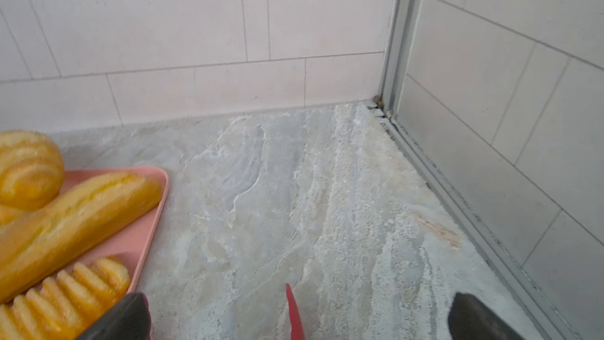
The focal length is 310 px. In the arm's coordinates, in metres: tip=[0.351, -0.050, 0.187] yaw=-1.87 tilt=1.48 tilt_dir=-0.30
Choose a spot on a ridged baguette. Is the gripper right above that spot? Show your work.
Ridged baguette: pixel (4, 264)
Going straight down, the gripper lands: below the image
Error right in the image ~ -0.237 m
Error up in the image ~ 0.102 m
Image right, in the arm's axes = (cos(yaw), sin(yaw)) = (cos(-1.87), sin(-1.87)) = (-0.295, -0.956)
Image up, in the arm's axes = (-sin(yaw), cos(yaw)) = (0.956, -0.295)
Move = error right * image right + error up * image up = -0.237 * (-0.295, -0.956) + 0.102 * (0.956, -0.295) = (0.167, 0.196) m
Target = tip + move = (0.351, -0.050) + (0.167, 0.196) = (0.518, 0.146) m
Length of the move = sqrt(0.167**2 + 0.196**2) = 0.257 m
Lined up (within 0.02 m)? 0.257 >= 0.02, so no
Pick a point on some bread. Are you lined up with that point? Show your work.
Bread: pixel (13, 163)
Going straight down, the gripper lands: below the image
Error right in the image ~ -0.253 m
Error up in the image ~ 0.164 m
Image right, in the arm's axes = (cos(yaw), sin(yaw)) = (cos(-1.87), sin(-1.87)) = (-0.295, -0.956)
Image up, in the arm's axes = (-sin(yaw), cos(yaw)) = (0.956, -0.295)
Move = error right * image right + error up * image up = -0.253 * (-0.295, -0.956) + 0.164 * (0.956, -0.295) = (0.231, 0.193) m
Target = tip + move = (0.351, -0.050) + (0.231, 0.193) = (0.582, 0.143) m
Length of the move = sqrt(0.231**2 + 0.193**2) = 0.301 m
Lined up (within 0.02 m)? 0.301 >= 0.02, so no
